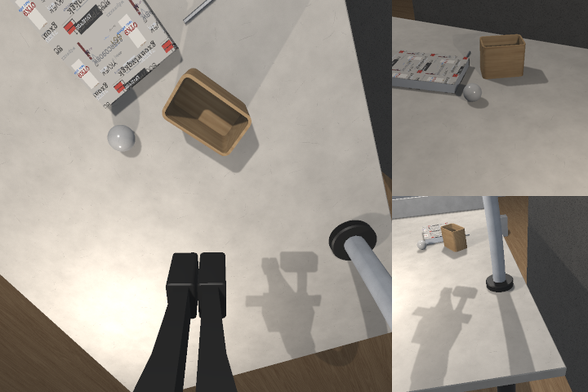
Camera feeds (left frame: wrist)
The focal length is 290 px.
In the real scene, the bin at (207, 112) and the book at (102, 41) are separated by 18 cm, point to point.
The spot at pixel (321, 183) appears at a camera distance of 51 cm.
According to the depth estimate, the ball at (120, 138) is 46 cm from the camera.
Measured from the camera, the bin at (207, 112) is 47 cm away.
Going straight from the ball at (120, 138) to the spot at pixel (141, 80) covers 9 cm.
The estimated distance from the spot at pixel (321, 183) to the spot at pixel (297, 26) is 26 cm.
